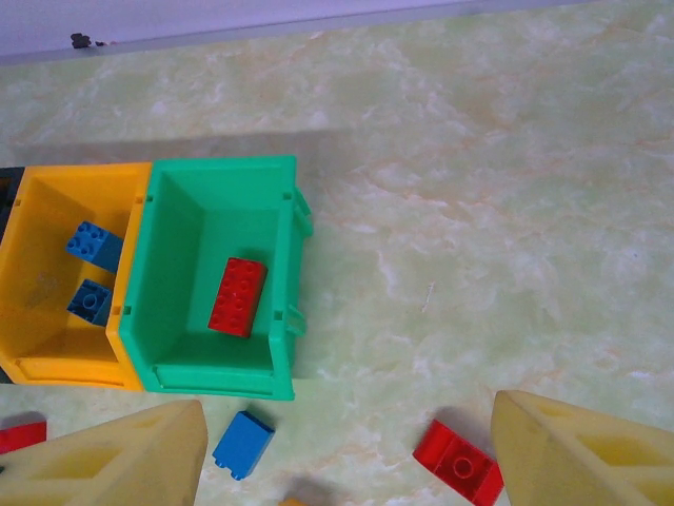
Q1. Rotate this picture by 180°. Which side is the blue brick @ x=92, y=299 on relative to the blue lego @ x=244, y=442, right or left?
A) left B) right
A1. B

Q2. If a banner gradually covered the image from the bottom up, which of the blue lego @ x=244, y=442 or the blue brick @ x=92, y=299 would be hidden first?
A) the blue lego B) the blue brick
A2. A

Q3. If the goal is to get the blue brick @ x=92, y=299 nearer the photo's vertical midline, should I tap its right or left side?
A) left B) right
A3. A

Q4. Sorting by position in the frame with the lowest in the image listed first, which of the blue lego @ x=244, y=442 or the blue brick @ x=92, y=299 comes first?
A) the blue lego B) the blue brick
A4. A

